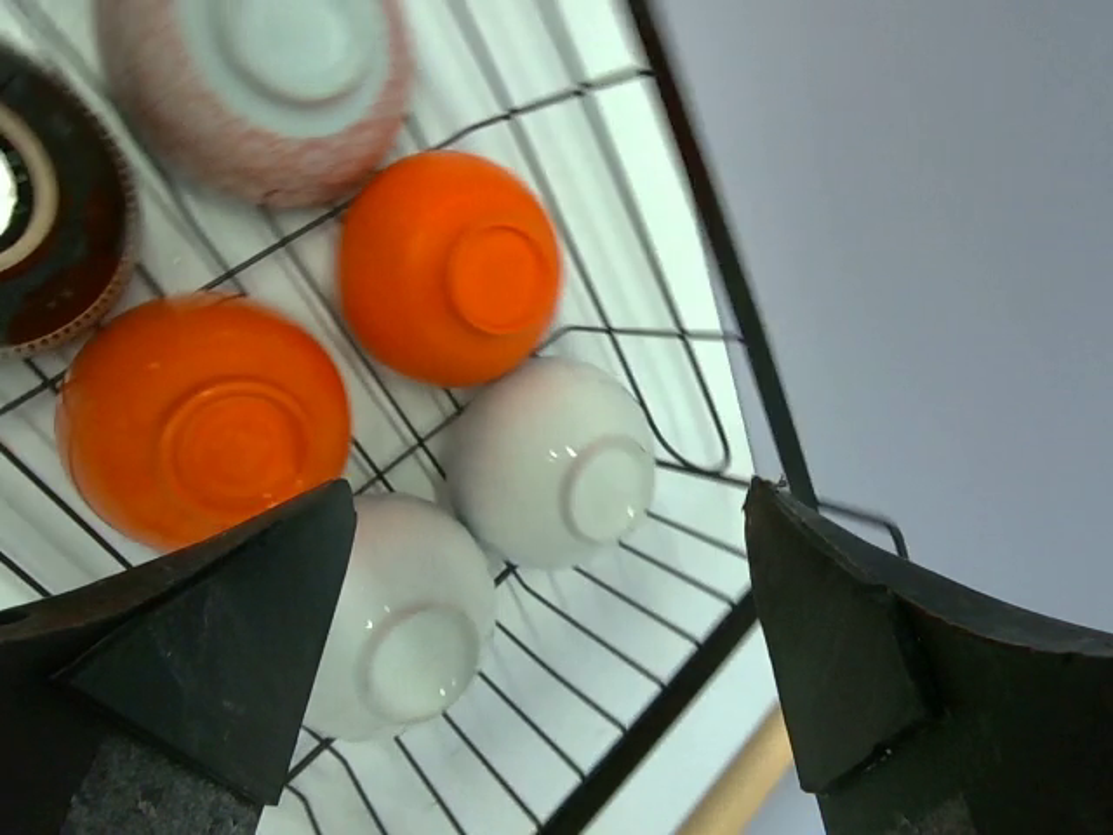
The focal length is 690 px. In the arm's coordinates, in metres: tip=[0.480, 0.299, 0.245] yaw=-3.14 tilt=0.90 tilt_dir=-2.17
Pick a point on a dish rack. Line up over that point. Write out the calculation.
Dish rack: at (553, 87)
Where the gripper would land: (336, 404)
Error right in the image ≈ 0.142 m
Error up in the image ≈ 0.156 m
Image right, in the arm's axes = (cos(yaw), sin(yaw)) = (cos(-3.14), sin(-3.14)) = (-1.000, -0.002)
Image up, in the arm's axes = (-sin(yaw), cos(yaw)) = (0.002, -1.000)
Move = error right × image right + error up × image up = 0.142 × (-1.000, -0.002) + 0.156 × (0.002, -1.000) = (-0.142, -0.156) m
Goal = tip + move = (0.480, 0.299) + (-0.142, -0.156) = (0.338, 0.143) m
Length of the move = √((-0.142)² + (-0.156)²) = 0.211 m
Lined up before moving (within 0.02 m)? 0.211 ≥ 0.02, so no
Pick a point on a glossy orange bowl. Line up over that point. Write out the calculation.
Glossy orange bowl: at (202, 407)
Where the gripper would land: (336, 404)
Error right in the image ≈ -0.051 m
Error up in the image ≈ 0.005 m
Image right, in the arm's axes = (cos(yaw), sin(yaw)) = (cos(-3.14), sin(-3.14)) = (-1.000, -0.002)
Image up, in the arm's axes = (-sin(yaw), cos(yaw)) = (0.002, -1.000)
Move = error right × image right + error up × image up = -0.051 × (-1.000, -0.002) + 0.005 × (0.002, -1.000) = (0.051, -0.005) m
Goal = tip + move = (0.480, 0.299) + (0.051, -0.005) = (0.531, 0.294) m
Length of the move = √(0.051² + (-0.005)²) = 0.051 m
Lined up before moving (within 0.02 m)? 0.051 ≥ 0.02, so no
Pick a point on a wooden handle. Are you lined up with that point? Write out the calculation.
Wooden handle: at (727, 808)
Where the gripper would land: (336, 404)
Error right in the image ≈ 0.107 m
Error up in the image ≈ -0.153 m
Image right, in the arm's axes = (cos(yaw), sin(yaw)) = (cos(-3.14), sin(-3.14)) = (-1.000, -0.002)
Image up, in the arm's axes = (-sin(yaw), cos(yaw)) = (0.002, -1.000)
Move = error right × image right + error up × image up = 0.107 × (-1.000, -0.002) + (-0.153) × (0.002, -1.000) = (-0.107, 0.153) m
Goal = tip + move = (0.480, 0.299) + (-0.107, 0.153) = (0.373, 0.452) m
Length of the move = √((-0.107)² + 0.153²) = 0.187 m
Lined up (within 0.02 m)? 0.187 ≥ 0.02, so no
